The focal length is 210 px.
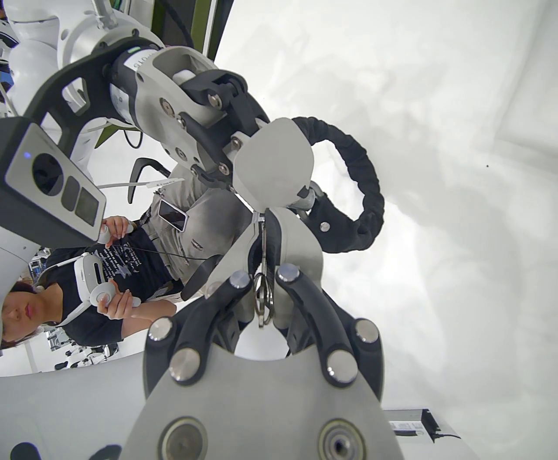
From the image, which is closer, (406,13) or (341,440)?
(341,440)

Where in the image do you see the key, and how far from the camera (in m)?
(262, 242), 0.112 m

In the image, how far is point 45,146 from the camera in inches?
3.42

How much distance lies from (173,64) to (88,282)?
748 millimetres

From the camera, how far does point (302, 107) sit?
14.31 inches

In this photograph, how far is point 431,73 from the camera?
0.244 m

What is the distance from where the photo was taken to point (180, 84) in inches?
4.52

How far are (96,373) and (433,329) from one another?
475 millimetres

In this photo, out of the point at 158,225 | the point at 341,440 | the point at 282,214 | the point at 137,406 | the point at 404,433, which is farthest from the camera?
the point at 404,433

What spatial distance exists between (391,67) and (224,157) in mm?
301

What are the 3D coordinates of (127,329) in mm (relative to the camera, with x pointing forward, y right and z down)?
(670, -475, 352)

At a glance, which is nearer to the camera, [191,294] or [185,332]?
[185,332]

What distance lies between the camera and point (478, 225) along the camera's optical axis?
0.245 m

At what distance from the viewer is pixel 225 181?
15.6cm

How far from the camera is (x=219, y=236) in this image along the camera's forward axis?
72.8 centimetres

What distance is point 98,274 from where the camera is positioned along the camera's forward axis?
2.135 ft

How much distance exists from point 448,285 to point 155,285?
0.871m

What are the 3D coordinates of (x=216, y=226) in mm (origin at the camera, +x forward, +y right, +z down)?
(713, -190, 13)
